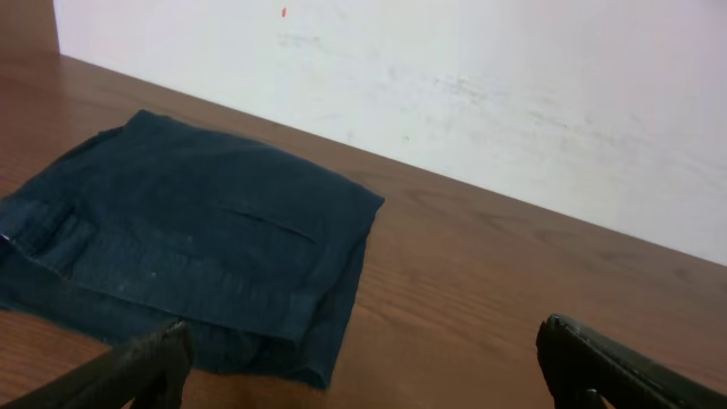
The left-right offset of the black garment near (177, 222) with respect to the end effector is 6 inches to the left.
The camera sees the black garment near (177, 222) at a depth of 11 inches.
